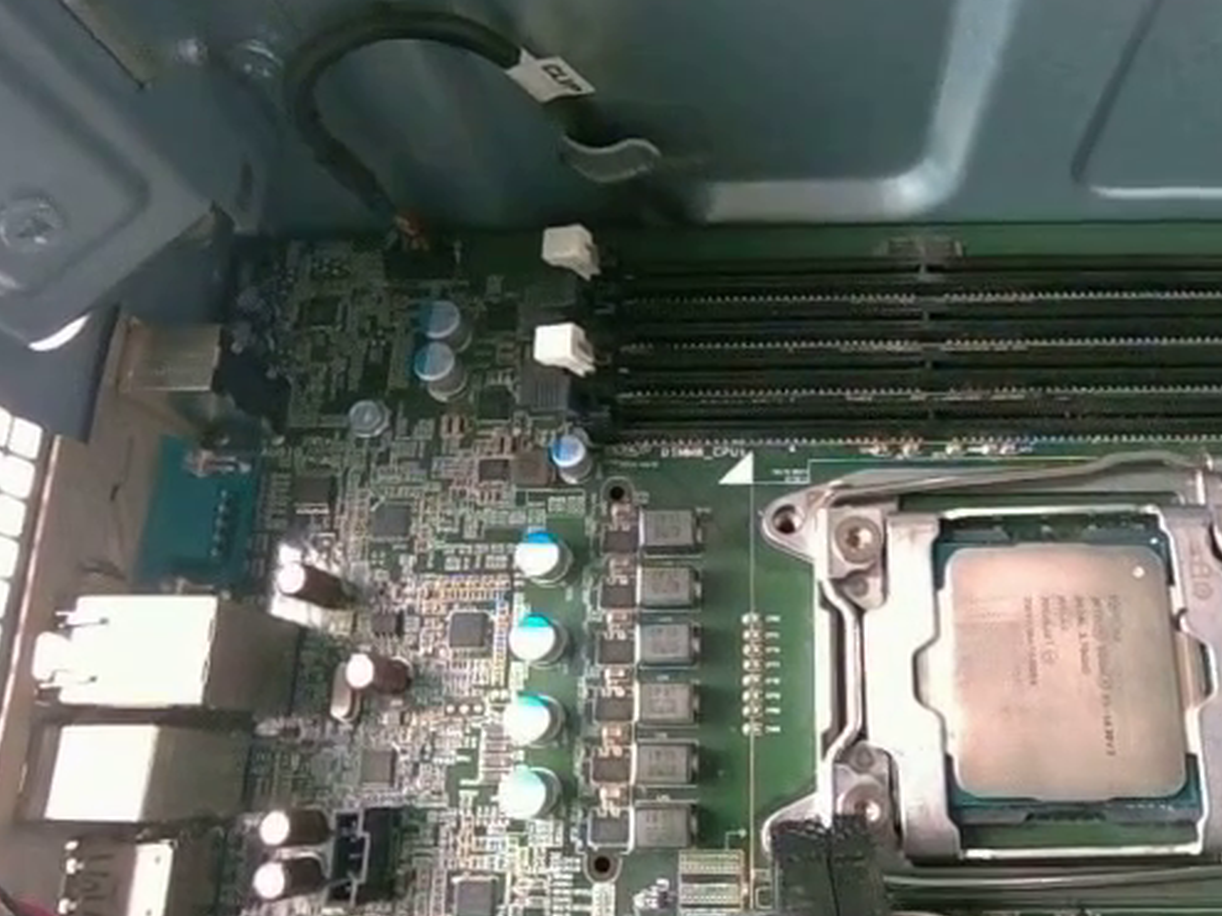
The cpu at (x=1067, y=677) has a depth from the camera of 16.6 cm.
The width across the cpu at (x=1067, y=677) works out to 4.5 cm.
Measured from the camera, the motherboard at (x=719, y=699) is 17.4 cm away.
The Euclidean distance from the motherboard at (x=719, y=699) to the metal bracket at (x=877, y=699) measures 2.8 cm.
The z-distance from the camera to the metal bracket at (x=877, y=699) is 16.8 cm.
